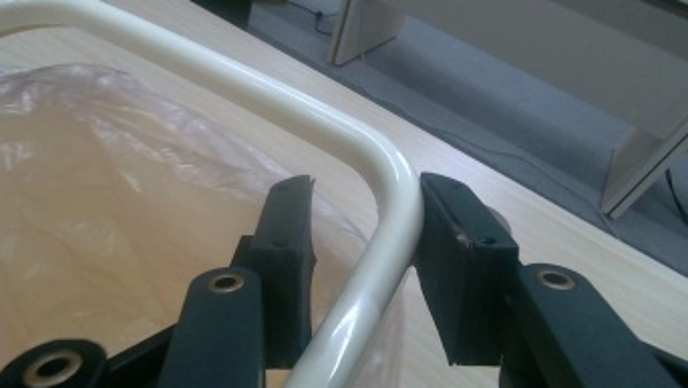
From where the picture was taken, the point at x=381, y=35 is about 204.0 centimeters away.
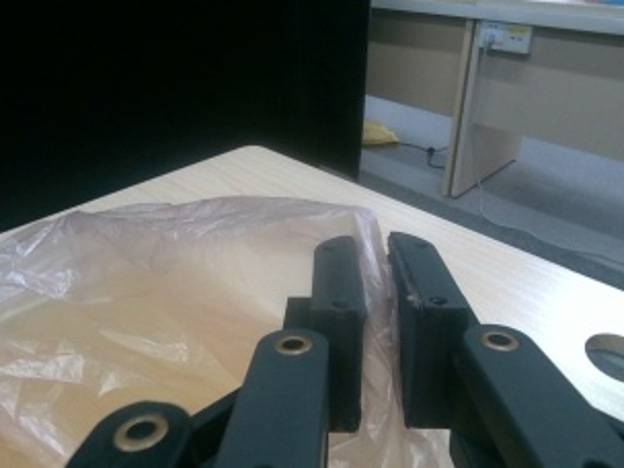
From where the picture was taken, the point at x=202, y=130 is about 117.2 centimeters away.
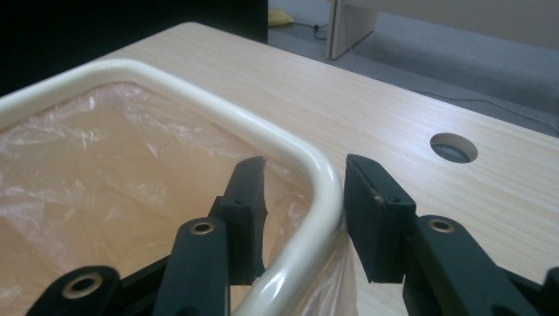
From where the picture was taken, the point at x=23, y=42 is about 74.6 centimeters away.
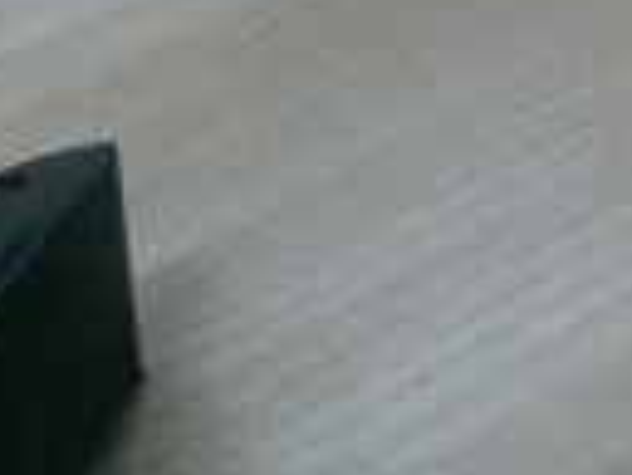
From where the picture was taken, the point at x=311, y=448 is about 10.4 centimeters away.
